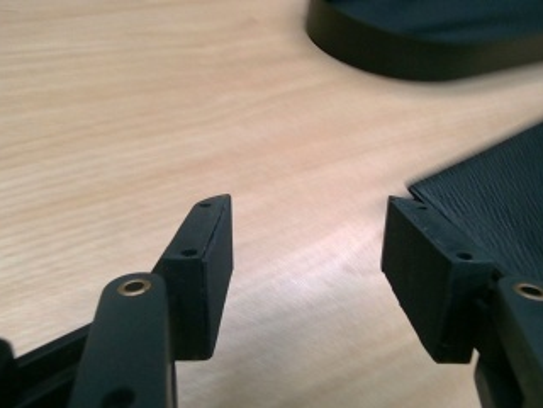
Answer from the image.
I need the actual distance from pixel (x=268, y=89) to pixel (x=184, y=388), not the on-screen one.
As the crow flies, pixel (x=268, y=89) to pixel (x=184, y=388) is 17.3 centimeters.
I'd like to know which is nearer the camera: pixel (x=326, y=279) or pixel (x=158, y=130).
Of pixel (x=326, y=279) and pixel (x=158, y=130), the shallower in depth is pixel (x=326, y=279).
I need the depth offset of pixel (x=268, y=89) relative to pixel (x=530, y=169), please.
Measured from the camera, pixel (x=268, y=89) sits behind pixel (x=530, y=169) by 4.8 centimeters.
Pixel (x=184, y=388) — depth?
The scene depth at pixel (x=184, y=388) is 11.3 centimeters.
